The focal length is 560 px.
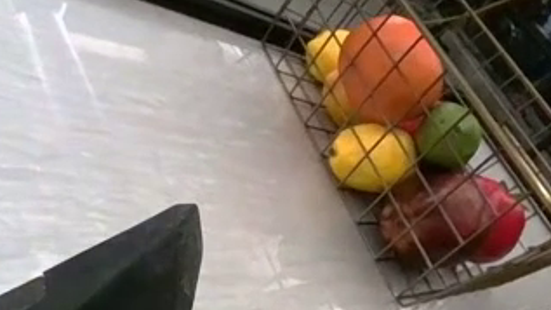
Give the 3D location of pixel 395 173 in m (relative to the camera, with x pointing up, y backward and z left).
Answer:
(-0.013, -0.391, -0.085)

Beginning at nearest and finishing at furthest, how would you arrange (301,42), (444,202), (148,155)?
(148,155) < (444,202) < (301,42)

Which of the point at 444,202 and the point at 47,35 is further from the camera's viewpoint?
the point at 444,202

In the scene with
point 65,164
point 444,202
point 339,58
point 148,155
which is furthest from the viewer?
point 339,58

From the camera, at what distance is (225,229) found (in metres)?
0.300

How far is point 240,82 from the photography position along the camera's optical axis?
1.340ft

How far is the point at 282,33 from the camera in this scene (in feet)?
1.600

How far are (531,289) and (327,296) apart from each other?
11.93 inches

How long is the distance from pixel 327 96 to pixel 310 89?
0.040 meters

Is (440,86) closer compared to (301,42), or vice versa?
(440,86)

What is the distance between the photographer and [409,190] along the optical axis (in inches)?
14.83

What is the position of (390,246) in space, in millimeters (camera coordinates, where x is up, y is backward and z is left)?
(-62, -377, -78)

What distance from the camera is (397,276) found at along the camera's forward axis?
380 millimetres

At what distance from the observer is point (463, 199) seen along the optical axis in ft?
1.203

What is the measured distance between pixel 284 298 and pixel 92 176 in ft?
0.368

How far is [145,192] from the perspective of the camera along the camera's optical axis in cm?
28.0

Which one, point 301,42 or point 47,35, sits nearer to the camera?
point 47,35

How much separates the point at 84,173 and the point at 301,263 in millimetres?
128

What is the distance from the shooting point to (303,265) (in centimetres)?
32.2

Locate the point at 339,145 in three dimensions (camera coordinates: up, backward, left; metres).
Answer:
(0.007, -0.398, -0.046)

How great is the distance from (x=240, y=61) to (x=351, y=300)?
198mm

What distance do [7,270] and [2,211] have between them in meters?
0.025

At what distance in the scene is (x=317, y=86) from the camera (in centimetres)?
49.2
